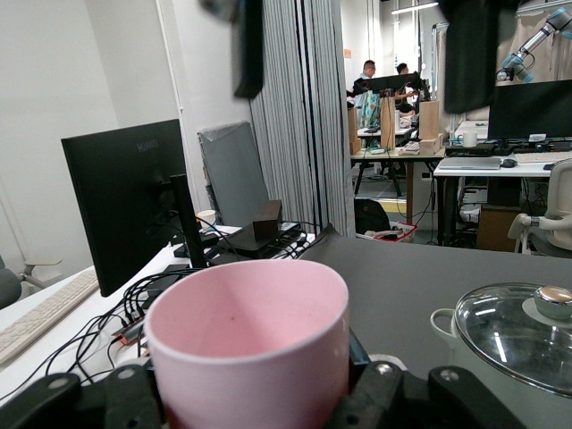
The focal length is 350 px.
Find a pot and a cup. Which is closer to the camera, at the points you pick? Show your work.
Pot: pixel (509, 332), depth ≈ 46.3 cm
Cup: pixel (248, 337), depth ≈ 15.0 cm
Compare the depths: 15.0 < 46.3
Closer to the camera: cup
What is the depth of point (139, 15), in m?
2.037
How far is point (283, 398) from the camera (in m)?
0.091
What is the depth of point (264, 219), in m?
1.129
